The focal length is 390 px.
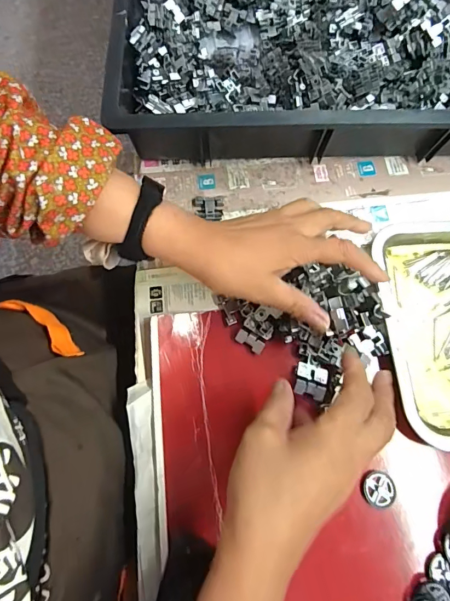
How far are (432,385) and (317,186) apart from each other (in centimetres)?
23.5

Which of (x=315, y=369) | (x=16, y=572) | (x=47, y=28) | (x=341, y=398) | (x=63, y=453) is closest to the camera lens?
(x=16, y=572)

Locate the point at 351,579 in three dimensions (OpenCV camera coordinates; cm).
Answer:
(10.5, 22.0, 37.0)

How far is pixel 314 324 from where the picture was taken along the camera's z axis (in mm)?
340

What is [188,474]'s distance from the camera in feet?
1.224

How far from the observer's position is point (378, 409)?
317 mm

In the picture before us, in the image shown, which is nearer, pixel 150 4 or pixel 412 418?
pixel 412 418

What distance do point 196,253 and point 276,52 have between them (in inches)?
12.65

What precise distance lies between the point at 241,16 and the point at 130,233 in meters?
0.373

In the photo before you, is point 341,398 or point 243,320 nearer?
point 341,398

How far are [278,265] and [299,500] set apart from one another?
162 millimetres

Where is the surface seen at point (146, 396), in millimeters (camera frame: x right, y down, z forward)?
(-72, 81, 384)

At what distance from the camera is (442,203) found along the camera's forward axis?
439mm

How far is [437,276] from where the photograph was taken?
41.5 centimetres

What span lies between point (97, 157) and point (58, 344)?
0.640 feet

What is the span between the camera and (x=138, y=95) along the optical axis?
1.322 feet

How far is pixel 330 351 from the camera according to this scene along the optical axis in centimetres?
38.3

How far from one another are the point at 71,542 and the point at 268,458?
0.165 meters

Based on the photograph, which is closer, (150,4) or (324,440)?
(324,440)

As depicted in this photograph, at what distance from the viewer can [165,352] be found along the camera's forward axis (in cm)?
38.9

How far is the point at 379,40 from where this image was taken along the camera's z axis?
430mm

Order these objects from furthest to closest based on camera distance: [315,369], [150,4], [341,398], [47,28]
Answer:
[47,28], [150,4], [315,369], [341,398]

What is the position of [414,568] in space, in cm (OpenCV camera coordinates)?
(15.5, 21.0, 36.6)
